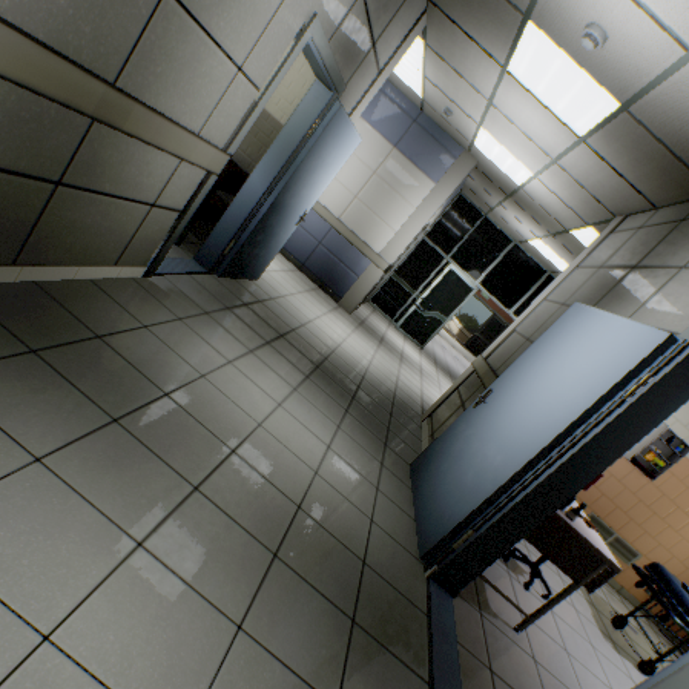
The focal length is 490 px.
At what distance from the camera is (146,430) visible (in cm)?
238

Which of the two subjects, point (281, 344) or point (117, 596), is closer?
point (117, 596)

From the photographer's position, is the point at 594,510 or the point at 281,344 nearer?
the point at 281,344

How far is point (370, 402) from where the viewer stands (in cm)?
551

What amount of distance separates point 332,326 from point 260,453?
178 inches

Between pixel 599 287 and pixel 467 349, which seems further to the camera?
pixel 467 349

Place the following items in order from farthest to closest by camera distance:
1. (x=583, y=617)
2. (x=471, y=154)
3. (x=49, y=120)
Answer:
(x=471, y=154)
(x=583, y=617)
(x=49, y=120)

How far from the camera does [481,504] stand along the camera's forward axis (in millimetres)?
3075

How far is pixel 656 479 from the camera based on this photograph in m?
6.15

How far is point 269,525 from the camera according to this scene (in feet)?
7.95

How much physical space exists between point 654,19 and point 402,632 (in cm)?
373

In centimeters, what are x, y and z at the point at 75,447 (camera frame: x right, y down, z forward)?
(-112, 44, 197)

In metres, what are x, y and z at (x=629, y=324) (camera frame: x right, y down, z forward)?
(1.81, -0.10, 3.21)

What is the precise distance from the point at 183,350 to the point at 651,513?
6.18m

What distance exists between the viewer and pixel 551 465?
2.93 m

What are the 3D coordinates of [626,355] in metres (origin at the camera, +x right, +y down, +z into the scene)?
(1.68, 0.08, 2.98)

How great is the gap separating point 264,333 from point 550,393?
2.69 m

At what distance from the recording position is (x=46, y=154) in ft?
7.57

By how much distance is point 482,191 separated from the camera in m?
10.1

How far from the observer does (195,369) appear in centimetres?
327

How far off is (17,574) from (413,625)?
6.59 ft

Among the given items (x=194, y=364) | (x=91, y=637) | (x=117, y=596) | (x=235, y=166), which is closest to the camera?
(x=91, y=637)

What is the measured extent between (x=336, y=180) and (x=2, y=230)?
23.3 feet
